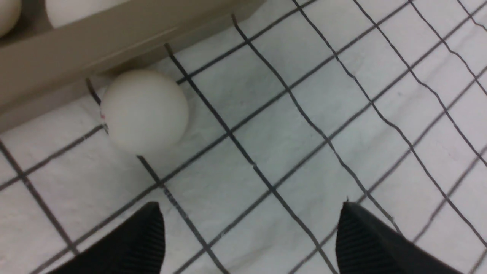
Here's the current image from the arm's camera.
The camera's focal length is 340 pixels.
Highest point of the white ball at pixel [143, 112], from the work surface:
3.0 centimetres
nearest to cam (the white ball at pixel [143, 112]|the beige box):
the beige box
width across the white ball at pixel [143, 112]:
4.0 centimetres
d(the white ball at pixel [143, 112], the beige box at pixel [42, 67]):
6.9 centimetres
